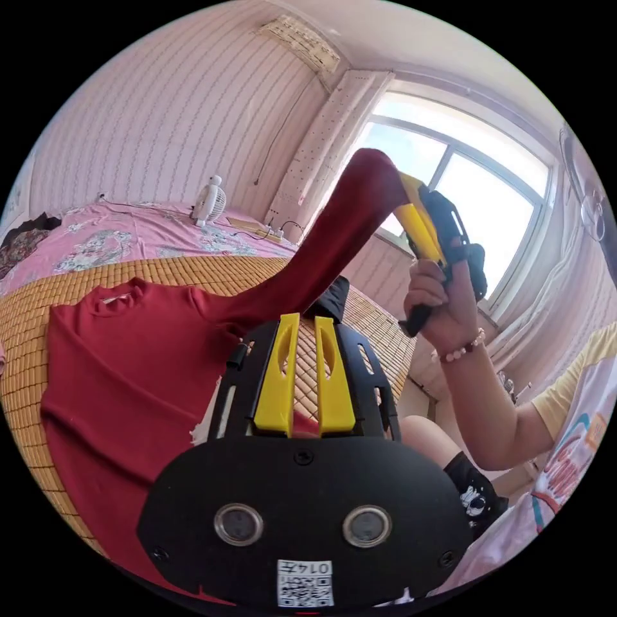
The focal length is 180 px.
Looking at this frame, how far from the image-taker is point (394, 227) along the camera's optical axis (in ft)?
4.714

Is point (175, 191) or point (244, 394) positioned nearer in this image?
point (244, 394)

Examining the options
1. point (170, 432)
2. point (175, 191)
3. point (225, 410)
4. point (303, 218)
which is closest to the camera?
point (225, 410)

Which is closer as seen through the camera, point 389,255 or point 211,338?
point 211,338

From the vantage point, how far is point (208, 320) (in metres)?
0.371

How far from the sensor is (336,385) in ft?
0.248

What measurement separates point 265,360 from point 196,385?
0.856ft

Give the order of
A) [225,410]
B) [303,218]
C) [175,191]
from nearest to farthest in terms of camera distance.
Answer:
[225,410] → [175,191] → [303,218]

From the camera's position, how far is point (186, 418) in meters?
0.202

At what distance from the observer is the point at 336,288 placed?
2.376ft

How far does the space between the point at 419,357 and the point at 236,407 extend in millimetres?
1711

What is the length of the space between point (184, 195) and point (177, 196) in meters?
0.059

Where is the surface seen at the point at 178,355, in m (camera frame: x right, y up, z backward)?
(-0.245, -0.076, -0.278)

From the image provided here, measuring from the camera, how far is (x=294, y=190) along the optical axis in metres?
1.643

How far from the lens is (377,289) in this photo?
151.0 cm

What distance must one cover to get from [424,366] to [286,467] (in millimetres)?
1765

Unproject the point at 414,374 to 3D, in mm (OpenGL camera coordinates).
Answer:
(964, -553, -1466)

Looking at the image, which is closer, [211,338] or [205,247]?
[211,338]

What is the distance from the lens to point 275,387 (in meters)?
0.074

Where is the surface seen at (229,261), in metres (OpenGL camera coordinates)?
(-0.325, 0.210, -0.662)

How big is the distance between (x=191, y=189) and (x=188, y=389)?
1701 millimetres

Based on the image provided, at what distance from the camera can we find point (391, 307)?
1472 millimetres

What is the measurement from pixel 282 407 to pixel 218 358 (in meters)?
0.303
